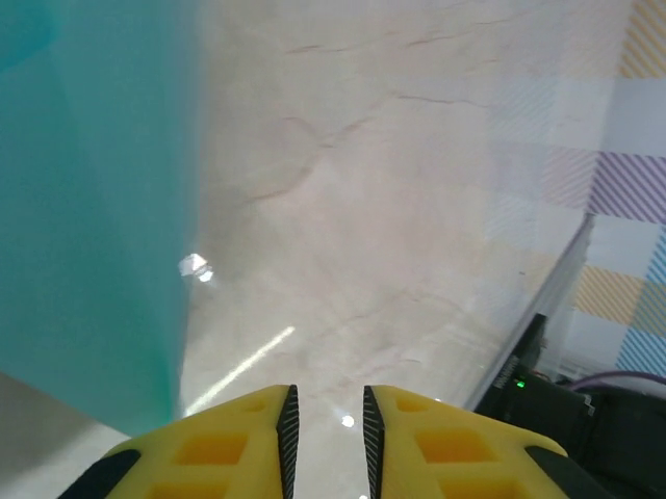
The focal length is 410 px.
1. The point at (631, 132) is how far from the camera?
48.8 cm
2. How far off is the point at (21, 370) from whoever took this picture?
7.4 cm
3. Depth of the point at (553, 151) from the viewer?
30.7 cm
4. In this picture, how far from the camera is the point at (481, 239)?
24.0 cm
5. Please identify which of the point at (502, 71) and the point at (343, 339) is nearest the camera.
the point at (343, 339)
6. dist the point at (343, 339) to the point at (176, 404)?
6.9 cm
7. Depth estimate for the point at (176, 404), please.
10.3 cm
